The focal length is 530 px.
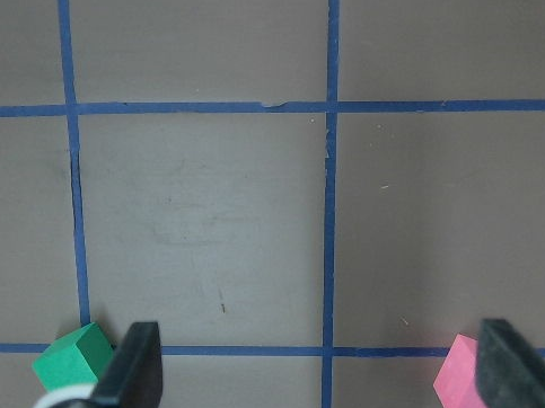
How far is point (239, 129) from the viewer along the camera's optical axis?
482 millimetres

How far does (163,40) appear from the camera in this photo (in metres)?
0.471

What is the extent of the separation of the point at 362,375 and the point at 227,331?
14.0cm

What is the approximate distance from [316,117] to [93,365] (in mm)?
304

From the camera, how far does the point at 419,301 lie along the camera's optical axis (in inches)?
19.85

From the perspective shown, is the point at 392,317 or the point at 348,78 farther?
the point at 392,317

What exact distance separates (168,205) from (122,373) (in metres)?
0.389

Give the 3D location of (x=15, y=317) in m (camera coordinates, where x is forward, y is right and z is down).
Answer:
(0.525, -0.254, 0.112)

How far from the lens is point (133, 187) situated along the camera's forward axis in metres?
0.497

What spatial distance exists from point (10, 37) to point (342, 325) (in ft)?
1.331

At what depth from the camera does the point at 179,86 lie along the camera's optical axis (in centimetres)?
47.8

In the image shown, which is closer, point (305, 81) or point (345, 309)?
point (305, 81)

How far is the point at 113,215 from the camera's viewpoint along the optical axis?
1.648 feet

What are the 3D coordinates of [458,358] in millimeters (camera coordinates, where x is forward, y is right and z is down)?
(488, 173, 144)

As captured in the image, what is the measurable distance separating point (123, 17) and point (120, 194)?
0.160m

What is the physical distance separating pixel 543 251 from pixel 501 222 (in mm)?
49

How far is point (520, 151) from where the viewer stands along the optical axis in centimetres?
47.5

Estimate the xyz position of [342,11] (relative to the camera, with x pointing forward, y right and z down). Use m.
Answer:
(0.461, 0.061, -0.168)

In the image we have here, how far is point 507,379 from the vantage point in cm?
12.4

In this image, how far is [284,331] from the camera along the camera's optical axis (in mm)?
516
